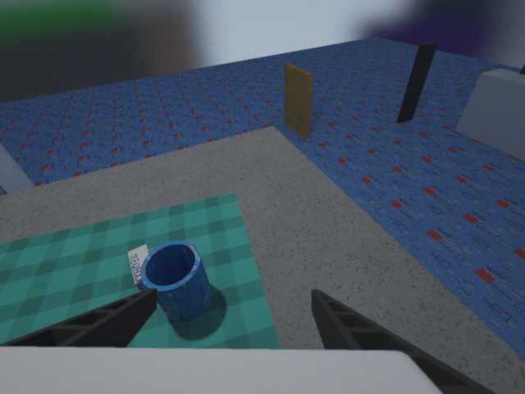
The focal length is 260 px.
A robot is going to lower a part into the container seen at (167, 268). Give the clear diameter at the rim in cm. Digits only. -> 5
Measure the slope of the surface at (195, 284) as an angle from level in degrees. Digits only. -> 89
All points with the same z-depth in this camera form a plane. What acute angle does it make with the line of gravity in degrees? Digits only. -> 41
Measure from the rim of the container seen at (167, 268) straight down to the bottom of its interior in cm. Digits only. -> 6
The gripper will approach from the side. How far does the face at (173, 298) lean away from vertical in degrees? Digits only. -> 1
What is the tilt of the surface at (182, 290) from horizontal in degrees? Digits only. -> 90
